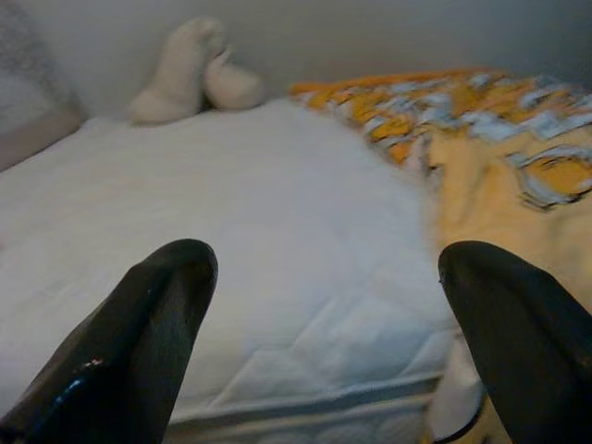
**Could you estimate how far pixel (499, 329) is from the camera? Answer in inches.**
~3.1 inches.

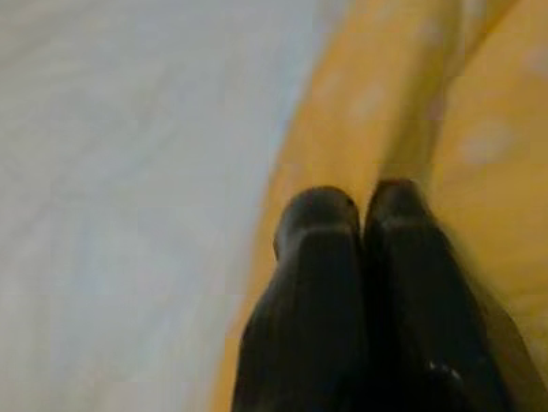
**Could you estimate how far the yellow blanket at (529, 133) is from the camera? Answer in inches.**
~4.0 inches.

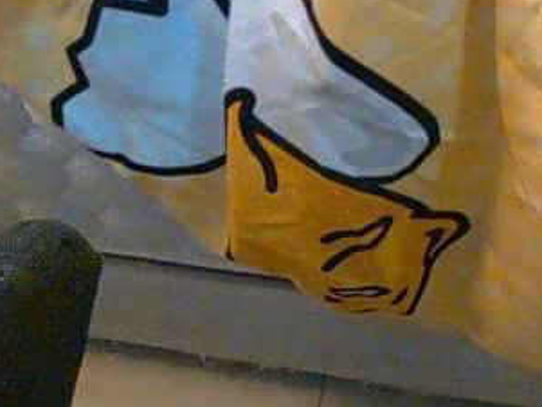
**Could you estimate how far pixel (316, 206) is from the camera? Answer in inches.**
~12.9 inches.

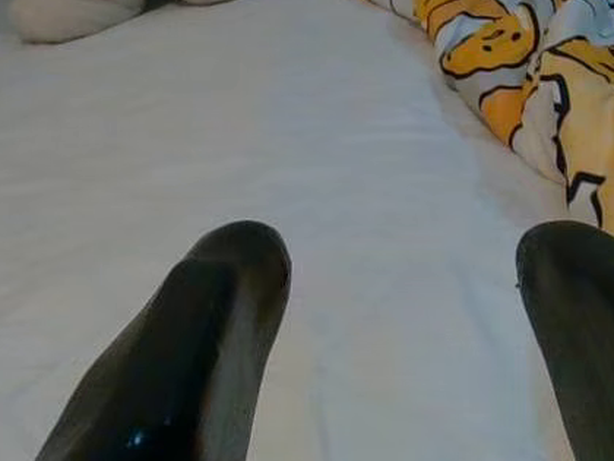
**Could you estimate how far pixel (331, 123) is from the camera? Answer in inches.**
~22.8 inches.

